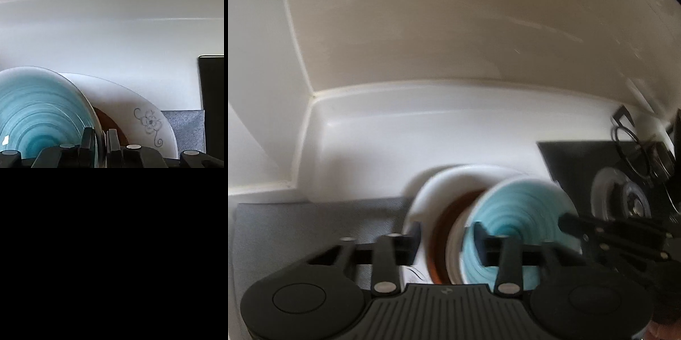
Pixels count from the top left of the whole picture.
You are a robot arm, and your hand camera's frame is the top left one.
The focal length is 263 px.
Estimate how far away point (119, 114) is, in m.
0.24
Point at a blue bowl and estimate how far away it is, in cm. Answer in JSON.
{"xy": [30, 118], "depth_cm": 17.4}
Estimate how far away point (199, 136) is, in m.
0.23
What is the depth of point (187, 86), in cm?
28.5
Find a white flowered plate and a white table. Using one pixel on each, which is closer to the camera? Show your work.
White flowered plate: at (148, 122), depth: about 22.8 cm
White table: at (103, 34), depth: about 35.9 cm
Depths: 22.8 < 35.9
Closer to the camera: white flowered plate
